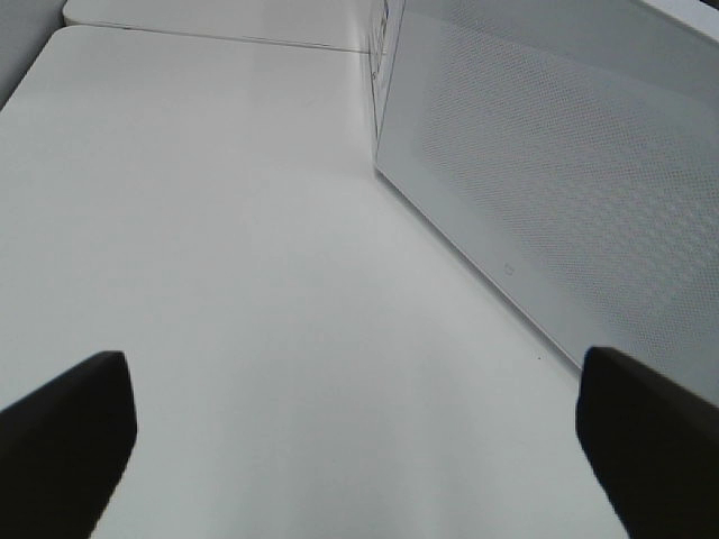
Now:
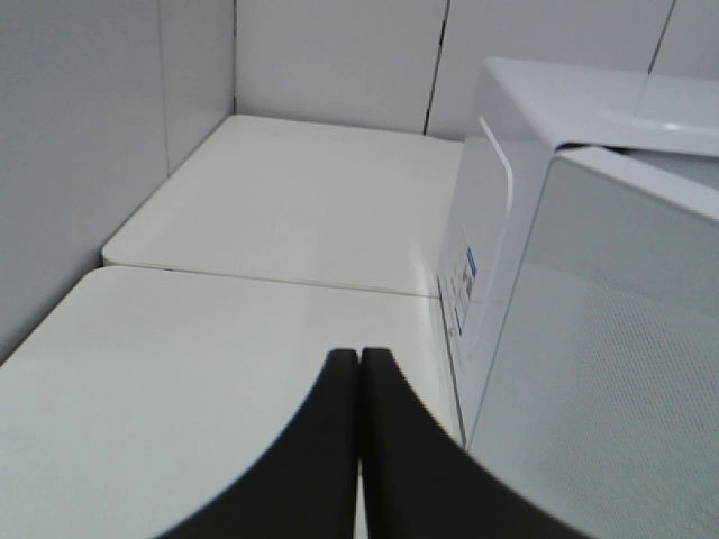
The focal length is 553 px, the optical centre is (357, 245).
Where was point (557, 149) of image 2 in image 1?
out of view
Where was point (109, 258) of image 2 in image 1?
[71, 18]
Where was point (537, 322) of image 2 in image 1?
[419, 36]
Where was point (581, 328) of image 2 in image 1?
[444, 34]
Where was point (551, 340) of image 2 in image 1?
[427, 48]
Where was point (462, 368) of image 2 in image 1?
[377, 96]
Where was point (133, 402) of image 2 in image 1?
[121, 127]
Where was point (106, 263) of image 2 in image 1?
[68, 22]
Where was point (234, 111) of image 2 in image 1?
out of view
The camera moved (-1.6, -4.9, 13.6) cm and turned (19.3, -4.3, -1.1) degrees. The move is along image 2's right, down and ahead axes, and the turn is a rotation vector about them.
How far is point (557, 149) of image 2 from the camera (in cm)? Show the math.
Match in image 1: out of view, so can't triangulate
Estimated depth ≈ 26.9 cm
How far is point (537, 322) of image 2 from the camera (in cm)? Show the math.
Match in image 1: (419, 36)
Lens distortion: small
Corrected for the turn = (419, 36) rotated by (-19.3, 4.3, 1.1) degrees = (458, 232)
Disparity in y = 232 - 322 = -90 px
Pixels from centre = 232 - 245 = -13 px
Depth = (focal length · move down - pixels from centre · move ahead) / disparity = (553 · (-4.9) - (-13) · 13.6) / (-90) = (-2709.7 - (-176.8)) / (-90) = -2532.9 / (-90) = 28.1 cm
